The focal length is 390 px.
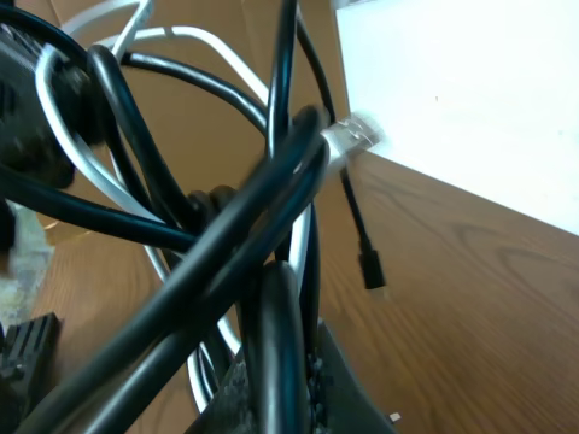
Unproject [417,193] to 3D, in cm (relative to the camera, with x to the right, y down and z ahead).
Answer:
(25.0, -4.6, 76.4)

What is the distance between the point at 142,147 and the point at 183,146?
0.89 metres

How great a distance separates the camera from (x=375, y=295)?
20.68 inches

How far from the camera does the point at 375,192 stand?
0.81 meters

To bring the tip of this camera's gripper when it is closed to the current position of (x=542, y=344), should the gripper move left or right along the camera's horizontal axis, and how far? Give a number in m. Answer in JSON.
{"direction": "right", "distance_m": 0.262}

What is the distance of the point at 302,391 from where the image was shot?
6.5 centimetres

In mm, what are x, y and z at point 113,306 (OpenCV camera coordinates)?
(-285, 146, 630)

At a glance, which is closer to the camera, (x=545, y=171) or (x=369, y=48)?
(x=545, y=171)

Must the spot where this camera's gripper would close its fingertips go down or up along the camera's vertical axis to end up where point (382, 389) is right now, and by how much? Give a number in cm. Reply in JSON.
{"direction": "down", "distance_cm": 14.0}

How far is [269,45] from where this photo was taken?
0.94 m

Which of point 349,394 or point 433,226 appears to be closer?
point 349,394

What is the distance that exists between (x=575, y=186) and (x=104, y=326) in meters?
0.70

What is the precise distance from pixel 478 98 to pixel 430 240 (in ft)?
0.81

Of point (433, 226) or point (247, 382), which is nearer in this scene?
point (247, 382)

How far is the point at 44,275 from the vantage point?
78.2cm

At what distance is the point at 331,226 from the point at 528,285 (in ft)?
1.08

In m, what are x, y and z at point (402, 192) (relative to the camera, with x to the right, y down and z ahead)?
(0.225, -0.049, 0.784)

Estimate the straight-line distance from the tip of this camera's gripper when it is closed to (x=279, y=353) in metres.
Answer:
0.03

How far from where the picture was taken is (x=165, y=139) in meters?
0.93

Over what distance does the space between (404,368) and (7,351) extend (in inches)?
20.91

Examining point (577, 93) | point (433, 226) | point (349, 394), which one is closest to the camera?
point (349, 394)

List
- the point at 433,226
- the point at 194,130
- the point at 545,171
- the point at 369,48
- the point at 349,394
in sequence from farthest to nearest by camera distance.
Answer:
1. the point at 194,130
2. the point at 369,48
3. the point at 433,226
4. the point at 545,171
5. the point at 349,394

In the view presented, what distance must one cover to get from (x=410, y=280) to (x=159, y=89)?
2.268ft

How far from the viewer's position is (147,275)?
0.69 metres

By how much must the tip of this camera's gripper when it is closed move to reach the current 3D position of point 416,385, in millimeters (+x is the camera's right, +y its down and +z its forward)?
(129, 134, 297)

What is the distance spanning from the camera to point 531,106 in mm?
552

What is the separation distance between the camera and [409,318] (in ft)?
1.56
